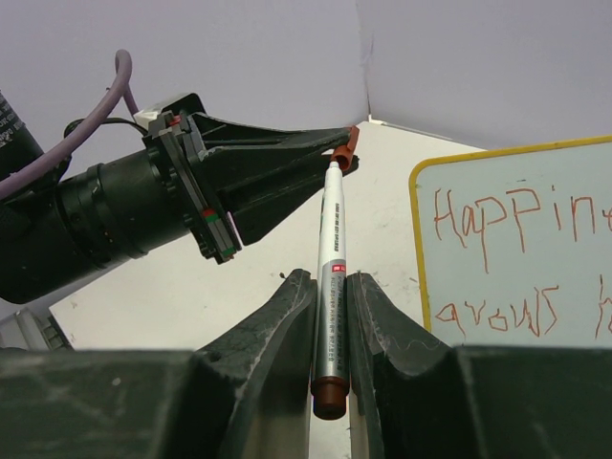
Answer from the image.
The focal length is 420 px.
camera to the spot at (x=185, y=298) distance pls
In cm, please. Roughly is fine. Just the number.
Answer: 58
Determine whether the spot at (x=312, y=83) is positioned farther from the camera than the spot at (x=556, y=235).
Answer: yes
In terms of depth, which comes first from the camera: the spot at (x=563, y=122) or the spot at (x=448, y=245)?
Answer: spot at (x=448, y=245)
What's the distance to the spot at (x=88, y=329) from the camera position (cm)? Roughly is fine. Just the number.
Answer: 57
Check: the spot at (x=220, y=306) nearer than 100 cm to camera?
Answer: yes
